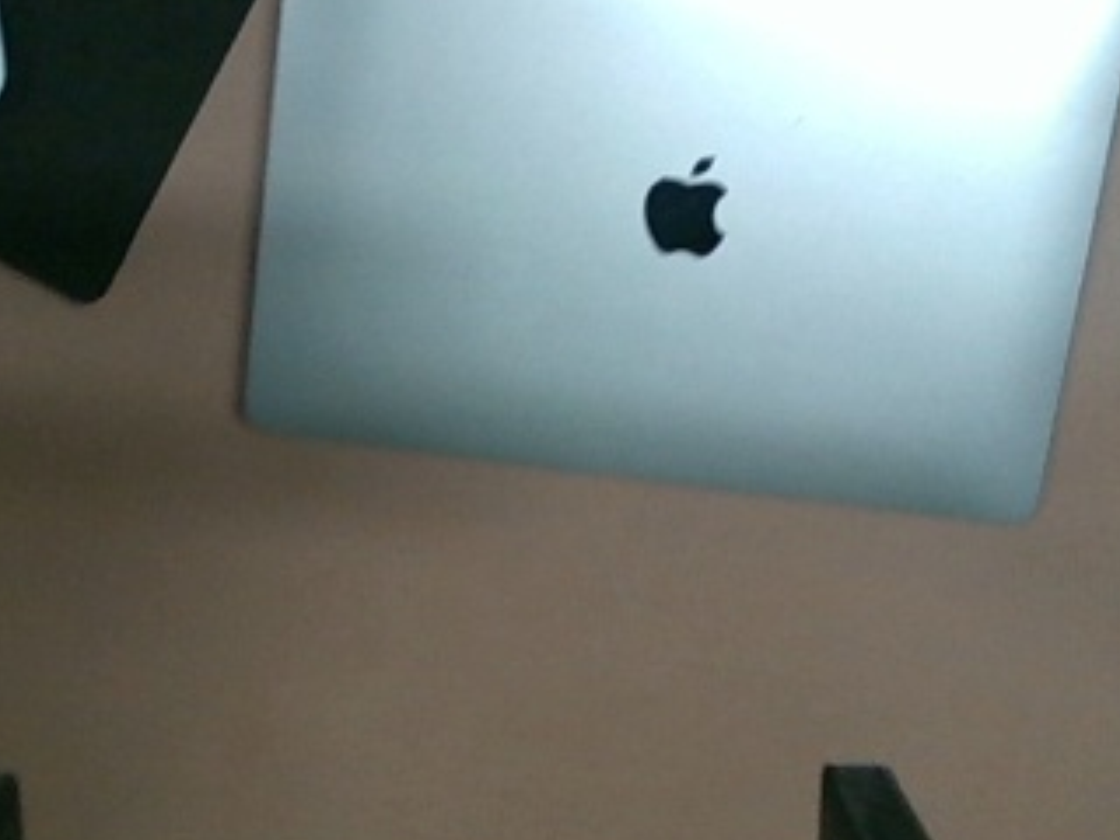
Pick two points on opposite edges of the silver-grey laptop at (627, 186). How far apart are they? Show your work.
Physical size ≈ 30.1 cm
Opposite edges: (270, 139), (1086, 248)
Apparent size = √((1086 - 270)² + (248 - 139)²) = 823 px
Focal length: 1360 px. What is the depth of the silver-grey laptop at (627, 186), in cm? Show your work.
Depth = focal length × physical size / apparent size = 1360 × 30.1 / 823 = 49.7 cm
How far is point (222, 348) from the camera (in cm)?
50.8
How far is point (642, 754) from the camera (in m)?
0.536
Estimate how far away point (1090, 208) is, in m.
0.495
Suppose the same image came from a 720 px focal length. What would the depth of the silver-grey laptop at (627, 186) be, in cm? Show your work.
Depth = focal length × physical size / apparent size = 720 × 30.1 / 823 = 26.3 cm
